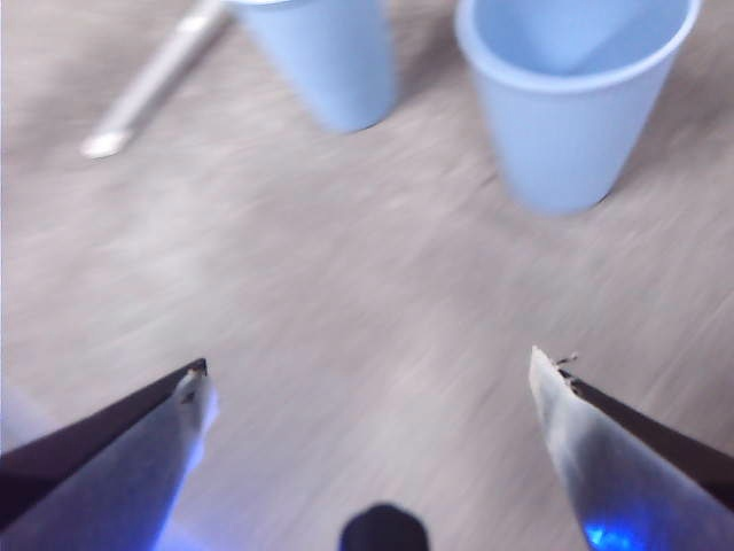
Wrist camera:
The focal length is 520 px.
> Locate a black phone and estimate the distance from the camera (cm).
Not found.
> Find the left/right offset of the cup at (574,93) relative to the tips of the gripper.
Right: 7.0 centimeters.
